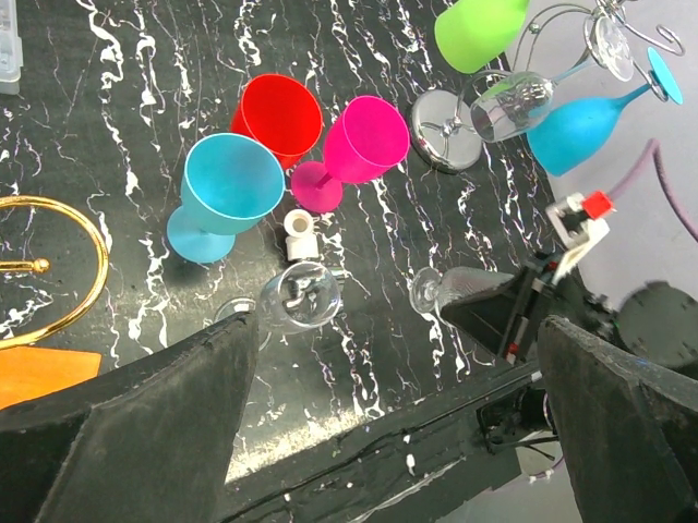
If the gripper sweeps from the far left of the camera view to the far right, does it pass the red cup at (278, 111) after or before passing its current position? Before
Camera's-eye view: which sideways move, left or right, would risk hitting the blue cup at (233, 173)? Left
To centre the blue cup at (233, 173) in view, should the wrist camera pan right or left? Left
